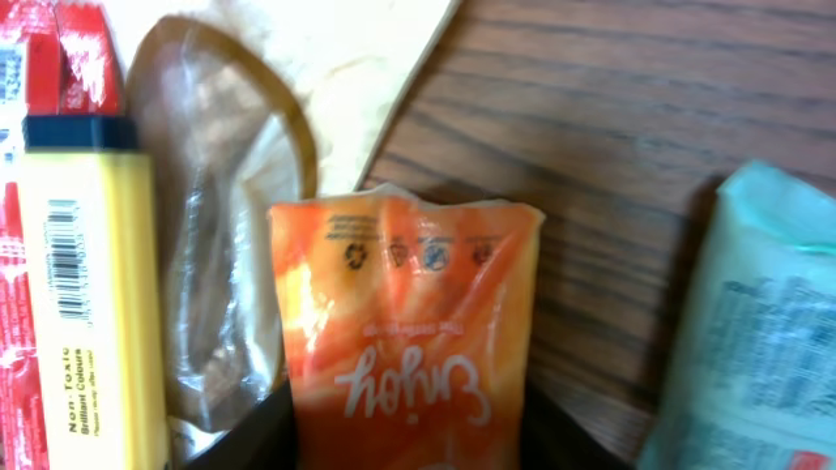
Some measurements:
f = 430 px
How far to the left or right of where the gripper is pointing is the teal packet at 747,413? Probably 6.0 cm to the right.
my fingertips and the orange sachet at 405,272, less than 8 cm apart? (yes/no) Yes
